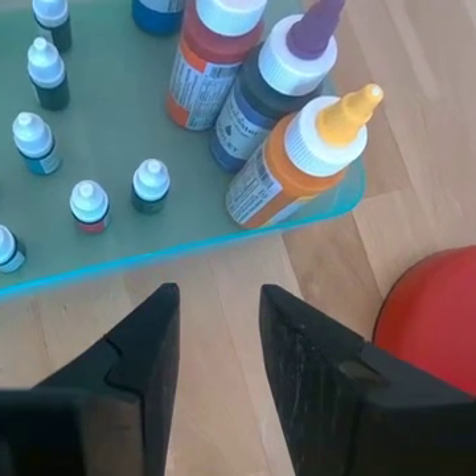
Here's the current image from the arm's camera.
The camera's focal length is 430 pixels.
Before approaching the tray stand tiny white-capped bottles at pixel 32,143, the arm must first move 7.8 centimeters to the left and 2.7 centimeters up.
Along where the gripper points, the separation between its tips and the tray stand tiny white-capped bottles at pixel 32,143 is 10.7 centimeters.
